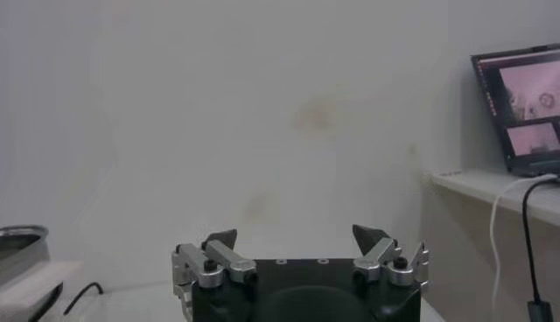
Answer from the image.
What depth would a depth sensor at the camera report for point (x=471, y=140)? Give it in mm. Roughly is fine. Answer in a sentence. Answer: I'd say 661 mm.
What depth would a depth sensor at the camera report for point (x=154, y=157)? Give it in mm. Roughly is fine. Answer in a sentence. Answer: I'd say 595 mm.
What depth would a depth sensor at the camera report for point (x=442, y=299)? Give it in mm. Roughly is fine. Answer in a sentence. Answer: I'd say 697 mm.
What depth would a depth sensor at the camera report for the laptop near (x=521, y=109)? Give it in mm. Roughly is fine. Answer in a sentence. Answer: I'd say 586 mm.
